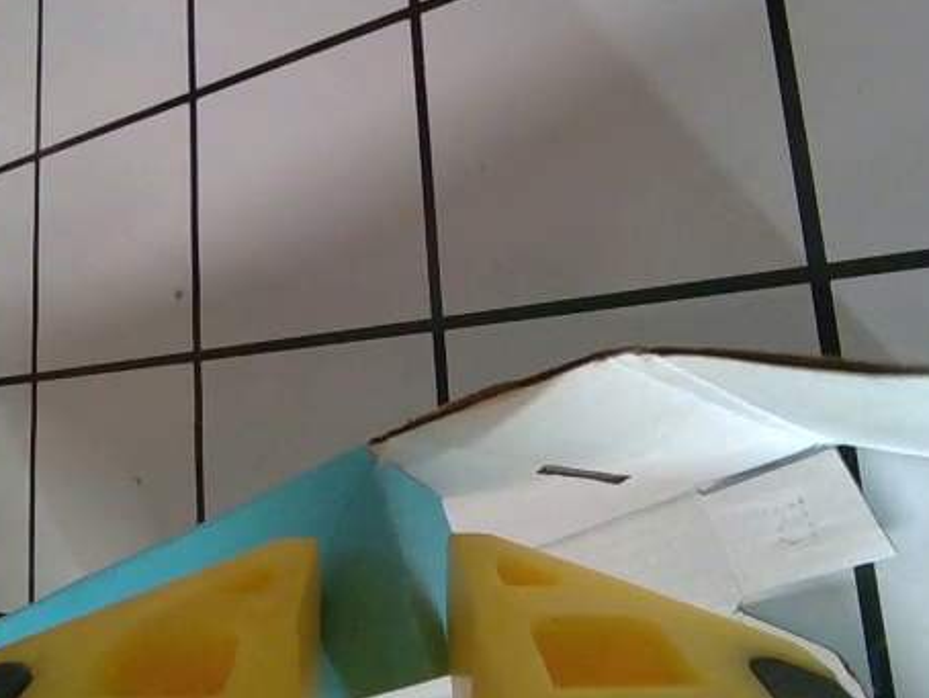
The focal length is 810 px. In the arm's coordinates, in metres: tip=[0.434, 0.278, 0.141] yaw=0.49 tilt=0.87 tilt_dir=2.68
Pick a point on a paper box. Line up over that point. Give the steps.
Paper box: pixel (682, 473)
Going straight down, the gripper lands at: (678, 509)
Gap right in the image ≈ 0.004 m
Gap up in the image ≈ 0.008 m
Image right, in the arm's axes = (cos(yaw), sin(yaw)) = (cos(0.49), sin(0.49)) = (0.882, 0.471)
Image up, in the arm's axes = (-sin(yaw), cos(yaw)) = (-0.471, 0.882)
Move = gap right × image right + gap up × image up = 0.004 × (0.882, 0.471) + 0.008 × (-0.471, 0.882) = (0.000, 0.009) m
Goal = tip + move = (0.434, 0.278) + (0.000, 0.009) = (0.434, 0.287) m
Distance to move = √(0.000² + 0.009²) = 0.009 m
Already lined up (within 0.02 m)? 0.009 < 0.02, so yes
